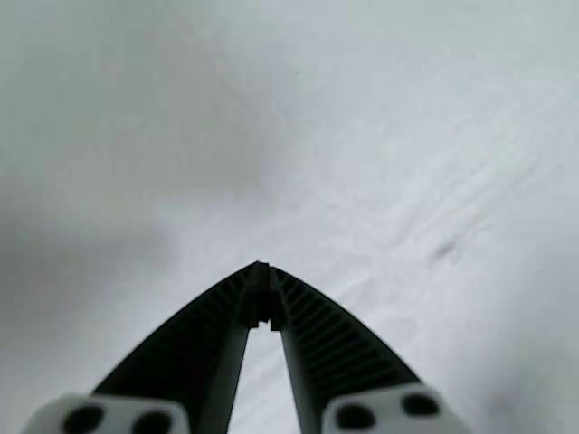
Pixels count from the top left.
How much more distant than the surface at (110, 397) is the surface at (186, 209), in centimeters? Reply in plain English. From the camera, the surface at (186, 209) is more distant than the surface at (110, 397) by 8.2 cm.
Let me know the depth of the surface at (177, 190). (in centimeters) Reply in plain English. The distance between the lens and the surface at (177, 190) is 15.9 cm.
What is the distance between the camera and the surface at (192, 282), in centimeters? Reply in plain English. The depth of the surface at (192, 282) is 15.8 cm.
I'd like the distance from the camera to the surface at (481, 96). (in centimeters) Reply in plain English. Seen from the camera, the surface at (481, 96) lies at a depth of 18.2 cm.
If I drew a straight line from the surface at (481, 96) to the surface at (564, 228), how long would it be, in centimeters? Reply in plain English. As the crow flies, the surface at (481, 96) to the surface at (564, 228) is 7.0 cm.
